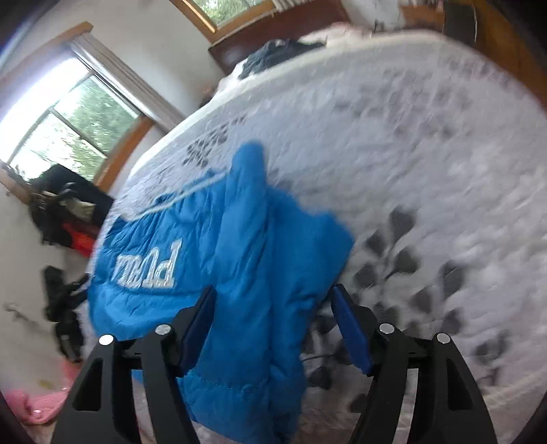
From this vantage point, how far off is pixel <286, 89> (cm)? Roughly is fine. 39 cm
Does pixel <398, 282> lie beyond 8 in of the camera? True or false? false
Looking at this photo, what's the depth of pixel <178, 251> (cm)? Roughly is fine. 22 cm
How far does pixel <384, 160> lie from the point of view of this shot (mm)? 183 mm
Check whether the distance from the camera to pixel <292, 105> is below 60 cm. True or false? true
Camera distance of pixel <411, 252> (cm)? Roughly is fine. 14 cm
